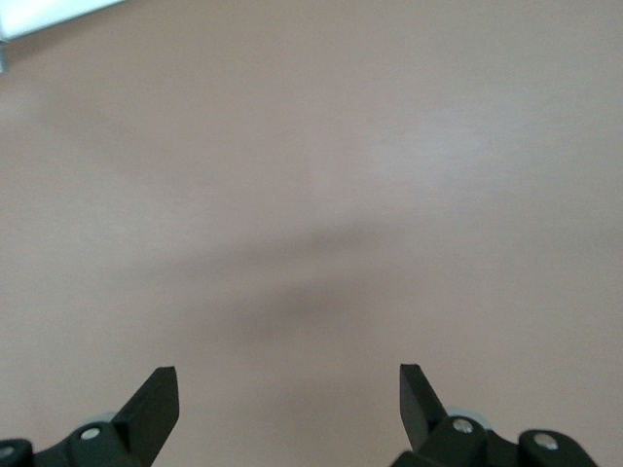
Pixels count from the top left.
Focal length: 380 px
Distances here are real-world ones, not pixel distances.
What is the direct line distance between the spot at (169, 145) and the spot at (175, 109)? Round it.
0.05m
how much farther is the spot at (51, 421) compared to the spot at (169, 145)
Round it.
0.09m
Could you estimate how far the spot at (324, 80) is from the camera? Round it.
0.46m
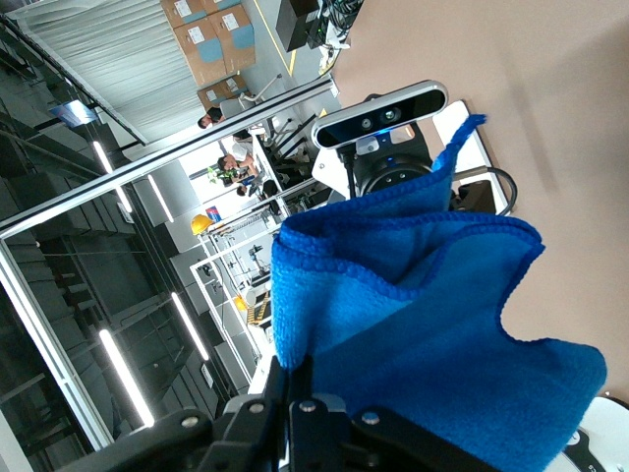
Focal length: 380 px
What is the direct line distance between the spot at (80, 412) and the spot at (484, 419)? Round it.
1.27m
Could you estimate how far the spot at (517, 365) is from the camera? Round it.
0.17m
